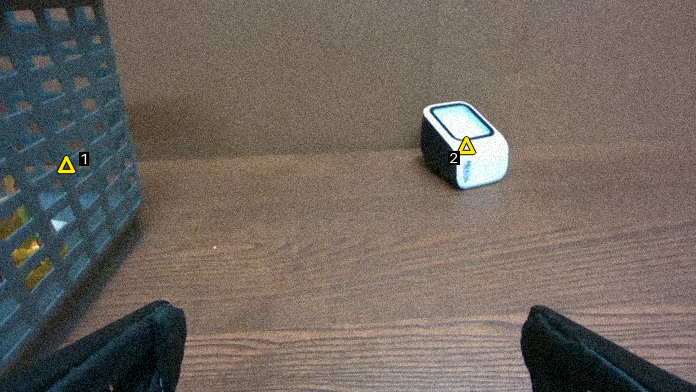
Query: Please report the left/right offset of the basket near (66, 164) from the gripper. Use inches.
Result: left by 8.7 inches
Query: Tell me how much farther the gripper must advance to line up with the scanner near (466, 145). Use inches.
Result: 15.2 inches
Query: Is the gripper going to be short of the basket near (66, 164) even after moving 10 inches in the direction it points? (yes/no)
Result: no
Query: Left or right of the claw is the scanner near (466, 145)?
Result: right
